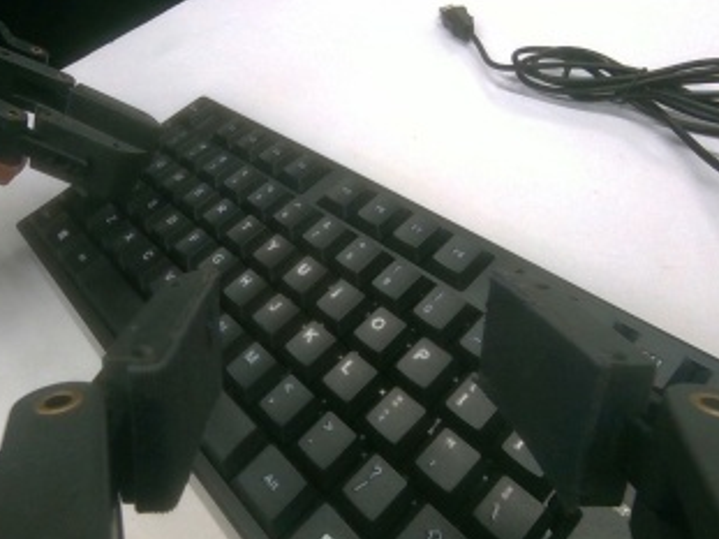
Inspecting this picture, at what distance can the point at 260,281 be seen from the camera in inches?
7.47

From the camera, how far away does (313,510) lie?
138mm

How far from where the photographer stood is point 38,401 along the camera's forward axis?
0.062 metres

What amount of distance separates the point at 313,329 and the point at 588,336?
0.108 meters

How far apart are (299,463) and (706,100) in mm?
234

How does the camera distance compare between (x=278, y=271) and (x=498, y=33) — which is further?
(x=498, y=33)

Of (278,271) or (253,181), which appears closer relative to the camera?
(278,271)

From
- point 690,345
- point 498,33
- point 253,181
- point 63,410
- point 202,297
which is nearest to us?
point 63,410

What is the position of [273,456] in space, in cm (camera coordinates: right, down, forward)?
(-2.5, 5.5, 14.7)

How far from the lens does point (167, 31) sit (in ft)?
1.332

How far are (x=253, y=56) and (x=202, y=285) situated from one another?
1.017ft

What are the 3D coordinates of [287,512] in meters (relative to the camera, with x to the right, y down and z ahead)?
(-0.020, 0.067, 0.137)

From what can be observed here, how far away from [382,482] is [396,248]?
0.086m

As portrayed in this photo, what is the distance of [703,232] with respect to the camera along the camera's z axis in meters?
0.205

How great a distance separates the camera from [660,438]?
0.068m

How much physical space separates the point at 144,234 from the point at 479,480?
174 mm

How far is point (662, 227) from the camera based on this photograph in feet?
0.687

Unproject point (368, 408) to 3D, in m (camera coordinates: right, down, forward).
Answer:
(0.002, 0.042, 0.154)

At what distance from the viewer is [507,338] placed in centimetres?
9.4

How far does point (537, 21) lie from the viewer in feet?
1.066

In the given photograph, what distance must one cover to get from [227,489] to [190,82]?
0.953ft

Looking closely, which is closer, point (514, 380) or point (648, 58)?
point (514, 380)

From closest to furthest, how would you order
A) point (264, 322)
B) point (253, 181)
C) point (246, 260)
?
1. point (264, 322)
2. point (246, 260)
3. point (253, 181)
